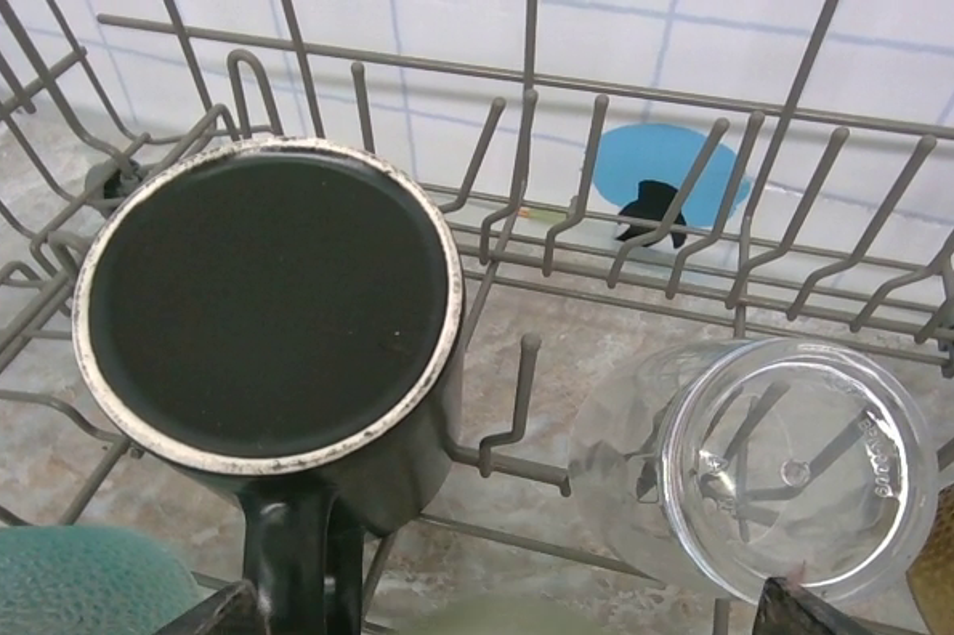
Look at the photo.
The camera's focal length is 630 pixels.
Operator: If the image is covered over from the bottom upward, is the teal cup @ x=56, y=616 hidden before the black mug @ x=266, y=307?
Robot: yes
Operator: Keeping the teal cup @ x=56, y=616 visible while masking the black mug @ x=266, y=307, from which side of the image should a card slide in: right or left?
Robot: right
